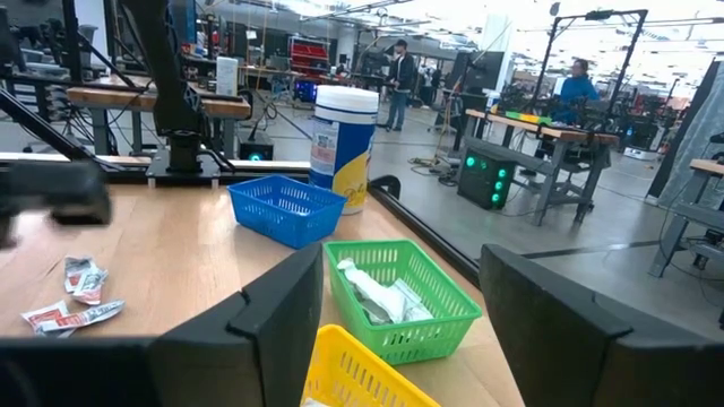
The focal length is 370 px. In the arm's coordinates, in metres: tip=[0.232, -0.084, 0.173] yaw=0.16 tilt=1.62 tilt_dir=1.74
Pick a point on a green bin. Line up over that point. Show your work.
Green bin: at (405, 343)
Spot straight below the gripper: below the image
Offset right in the image: about 0.054 m
Offset up in the image: about 0.184 m
Image right, in the arm's axes = (cos(yaw), sin(yaw)) = (cos(0.16), sin(0.16)) = (0.987, 0.159)
Image up, in the arm's axes = (-sin(yaw), cos(yaw)) = (-0.159, 0.987)
Move = offset right * image right + offset up * image up = 0.054 * (0.987, 0.159) + 0.184 * (-0.159, 0.987) = (0.024, 0.190) m
Goal = tip + move = (0.232, -0.084) + (0.024, 0.190) = (0.256, 0.106) m
Distance to move = sqrt(0.024^2 + 0.190^2) = 0.192 m
Lined up to begin with (within 0.02 m)? 0.192 >= 0.02, so no
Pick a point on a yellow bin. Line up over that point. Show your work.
Yellow bin: at (353, 379)
Spot straight below the gripper: below the image
Offset right in the image: about 0.006 m
Offset up in the image: about 0.120 m
Image right, in the arm's axes = (cos(yaw), sin(yaw)) = (cos(0.16), sin(0.16)) = (0.987, 0.159)
Image up, in the arm's axes = (-sin(yaw), cos(yaw)) = (-0.159, 0.987)
Move = offset right * image right + offset up * image up = 0.006 * (0.987, 0.159) + 0.120 * (-0.159, 0.987) = (-0.013, 0.119) m
Goal = tip + move = (0.232, -0.084) + (-0.013, 0.119) = (0.219, 0.035) m
Distance to move = sqrt((-0.013)^2 + 0.119^2) = 0.120 m
Lined up to begin with (within 0.02 m)? 0.120 >= 0.02, so no
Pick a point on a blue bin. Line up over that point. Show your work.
Blue bin: at (292, 222)
Spot straight below the gripper: below the image
Offset right in the image: about -0.088 m
Offset up in the image: about 0.383 m
Image right, in the arm's axes = (cos(yaw), sin(yaw)) = (cos(0.16), sin(0.16)) = (0.987, 0.159)
Image up, in the arm's axes = (-sin(yaw), cos(yaw)) = (-0.159, 0.987)
Move = offset right * image right + offset up * image up = -0.088 * (0.987, 0.159) + 0.383 * (-0.159, 0.987) = (-0.148, 0.364) m
Goal = tip + move = (0.232, -0.084) + (-0.148, 0.364) = (0.084, 0.280) m
Distance to move = sqrt((-0.148)^2 + 0.364^2) = 0.393 m
Lined up to begin with (within 0.02 m)? 0.393 >= 0.02, so no
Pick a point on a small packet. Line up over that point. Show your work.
Small packet: at (98, 312)
Spot straight below the gripper: below the image
Offset right in the image: about -0.236 m
Offset up in the image: about 0.201 m
Image right, in the arm's axes = (cos(yaw), sin(yaw)) = (cos(0.16), sin(0.16)) = (0.987, 0.159)
Image up, in the arm's axes = (-sin(yaw), cos(yaw)) = (-0.159, 0.987)
Move = offset right * image right + offset up * image up = -0.236 * (0.987, 0.159) + 0.201 * (-0.159, 0.987) = (-0.265, 0.161) m
Goal = tip + move = (0.232, -0.084) + (-0.265, 0.161) = (-0.033, 0.077) m
Distance to move = sqrt((-0.265)^2 + 0.161^2) = 0.310 m
Lined up to begin with (within 0.02 m)? 0.310 >= 0.02, so no
